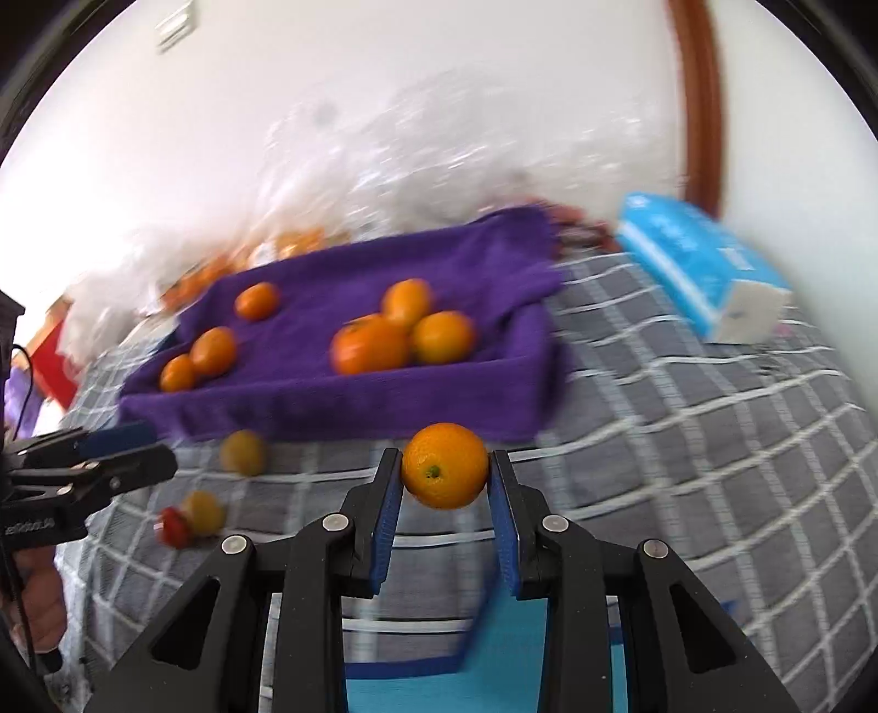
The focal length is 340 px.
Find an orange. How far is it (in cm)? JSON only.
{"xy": [446, 459], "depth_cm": 10.4}
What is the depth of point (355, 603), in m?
0.112
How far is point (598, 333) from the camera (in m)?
0.216
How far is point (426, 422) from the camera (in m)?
0.168
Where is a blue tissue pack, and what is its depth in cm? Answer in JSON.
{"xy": [720, 290], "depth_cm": 16.0}
